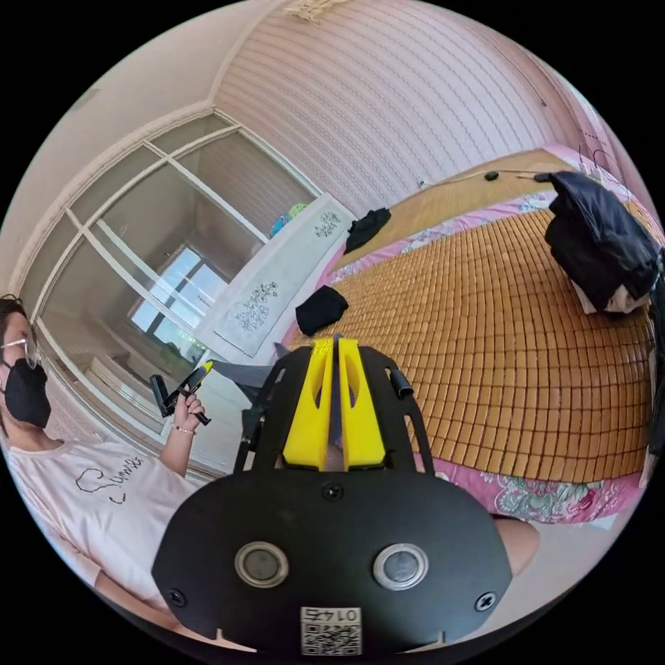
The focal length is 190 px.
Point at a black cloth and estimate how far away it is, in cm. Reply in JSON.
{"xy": [324, 305], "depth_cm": 96.6}
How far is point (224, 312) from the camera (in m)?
1.18
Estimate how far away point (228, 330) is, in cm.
118.8
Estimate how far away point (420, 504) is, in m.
0.04
